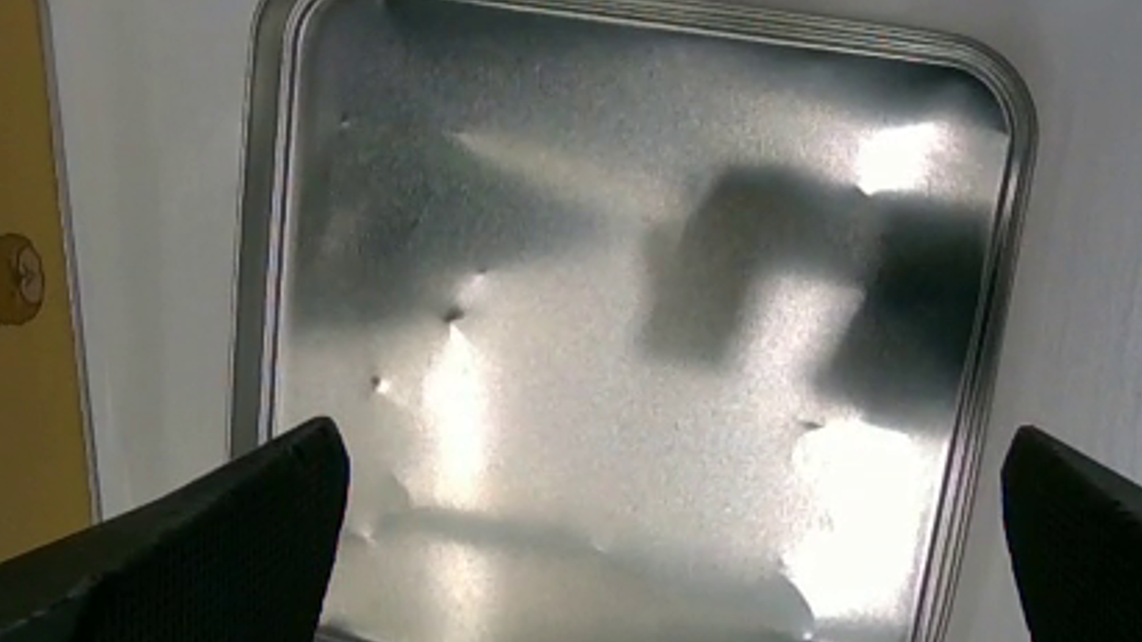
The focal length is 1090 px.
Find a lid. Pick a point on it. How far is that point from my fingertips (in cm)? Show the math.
Where the fingertips would meet: pixel (670, 452), depth ≈ 14.9 cm
Lid: pixel (607, 129), depth ≈ 25.5 cm
Ahead = object depth − fingertip depth = 25.5 − 14.9 = 10.6 cm
Right of the fingertips ≈ -1.7 cm
Down from the fingertips ≈ -6.3 cm
Distance = √(ahead² + right² + down²) = √(10.6² + (-1.7)² + (-6.3)²) = 12.4 cm
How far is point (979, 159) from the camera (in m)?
0.235
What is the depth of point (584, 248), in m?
0.262
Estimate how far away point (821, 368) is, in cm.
25.2
